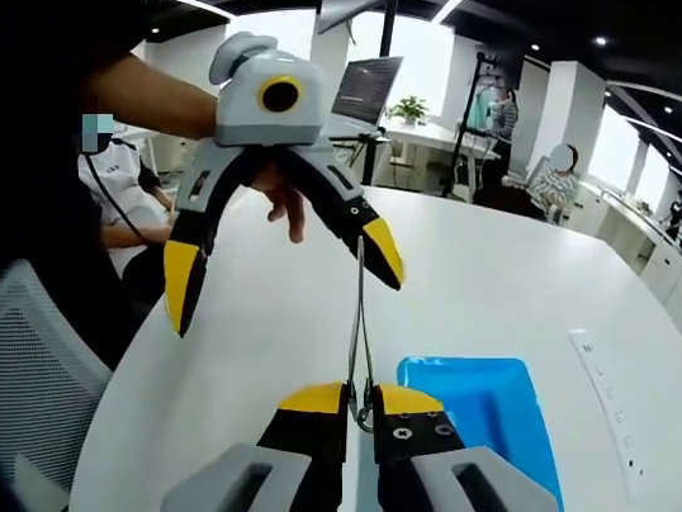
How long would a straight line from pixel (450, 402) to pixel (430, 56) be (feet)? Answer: 14.6 feet
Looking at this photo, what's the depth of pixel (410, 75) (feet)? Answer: 10.7 feet
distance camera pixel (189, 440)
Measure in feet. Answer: 0.5 feet
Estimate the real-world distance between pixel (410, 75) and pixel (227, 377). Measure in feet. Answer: 14.1 feet
